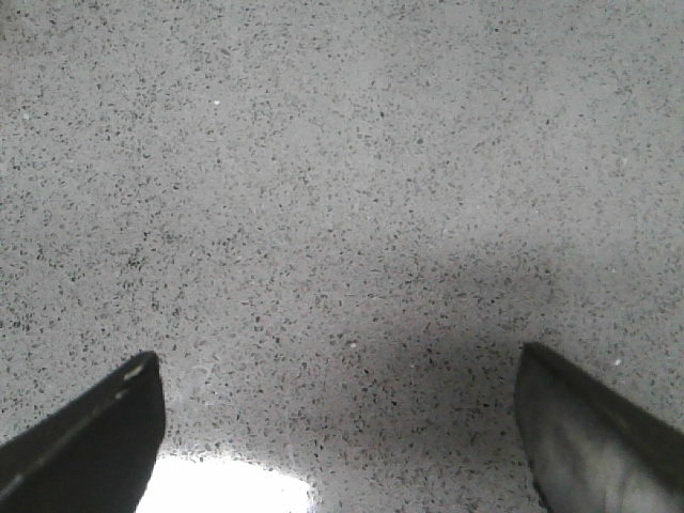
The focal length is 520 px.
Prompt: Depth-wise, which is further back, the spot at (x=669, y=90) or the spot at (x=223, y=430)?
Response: The spot at (x=669, y=90).

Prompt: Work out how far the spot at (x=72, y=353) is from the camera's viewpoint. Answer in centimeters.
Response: 26.5 cm.

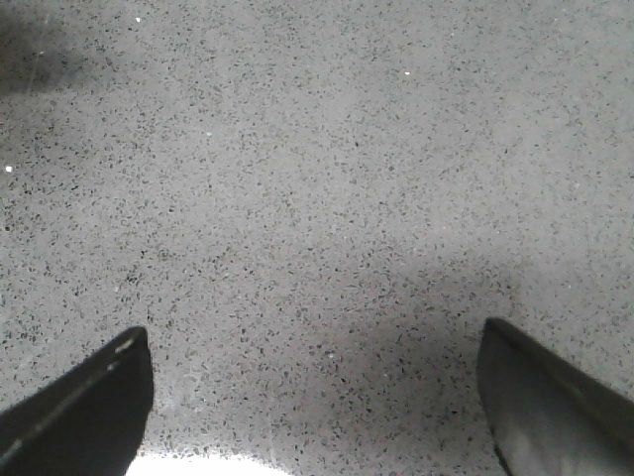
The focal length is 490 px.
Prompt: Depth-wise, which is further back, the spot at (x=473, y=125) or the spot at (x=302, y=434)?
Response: The spot at (x=473, y=125).

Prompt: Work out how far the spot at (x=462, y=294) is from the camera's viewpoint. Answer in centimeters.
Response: 28.1 cm.

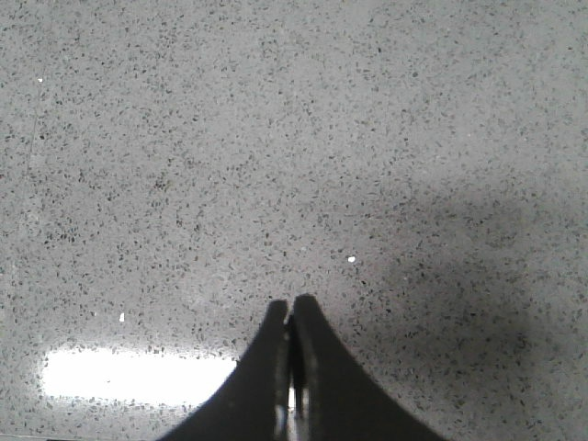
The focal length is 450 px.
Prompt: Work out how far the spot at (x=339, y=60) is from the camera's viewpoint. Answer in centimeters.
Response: 28.3 cm.

